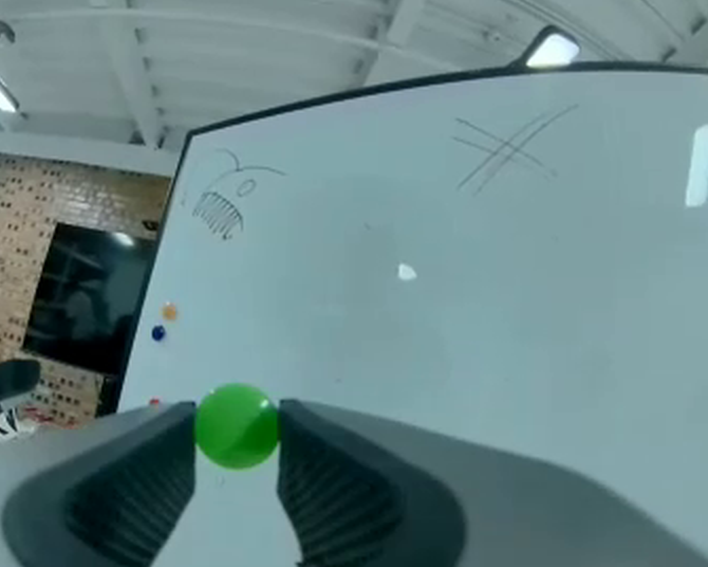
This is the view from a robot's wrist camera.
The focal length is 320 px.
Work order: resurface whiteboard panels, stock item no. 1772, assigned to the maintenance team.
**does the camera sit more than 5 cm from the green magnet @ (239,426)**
yes

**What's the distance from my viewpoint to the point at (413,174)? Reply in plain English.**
The z-distance from the camera to the point at (413,174) is 45.4 cm.

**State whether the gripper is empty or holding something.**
Holding something

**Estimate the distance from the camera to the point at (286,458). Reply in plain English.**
The z-distance from the camera to the point at (286,458) is 10.5 cm.

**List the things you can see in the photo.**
A whiteboard with marker drawings, a green ball-like object between gripper fingers, small coloured magnets, a dark screen, a brick wall and a white ceiling with lights.

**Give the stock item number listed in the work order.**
The stock item number is 1772.

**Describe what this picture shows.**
A gripper holds a round green object in front of a large whiteboard with a few marker drawings, in a room with a brick wall and a white beamed ceiling.

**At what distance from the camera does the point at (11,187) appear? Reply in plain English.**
The camera depth at the point at (11,187) is 150.5 cm.

